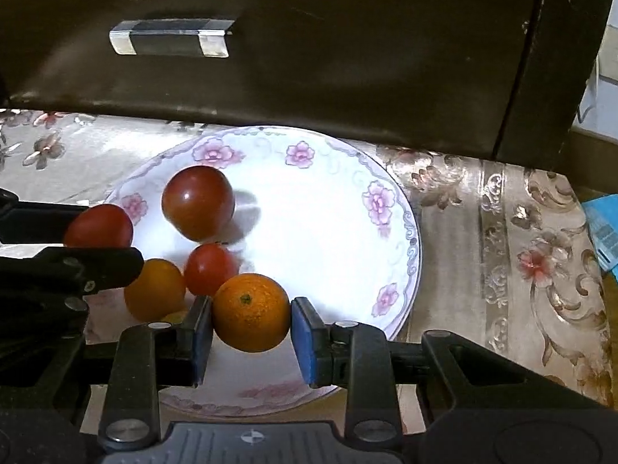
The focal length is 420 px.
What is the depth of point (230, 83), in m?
0.290
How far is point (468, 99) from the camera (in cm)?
23.5
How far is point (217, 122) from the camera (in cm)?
32.0
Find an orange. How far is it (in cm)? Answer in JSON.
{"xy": [251, 310], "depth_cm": 13.2}
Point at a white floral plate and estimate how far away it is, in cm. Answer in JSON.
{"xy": [324, 223], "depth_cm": 24.2}
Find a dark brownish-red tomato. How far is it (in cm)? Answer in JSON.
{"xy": [197, 202], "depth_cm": 22.6}
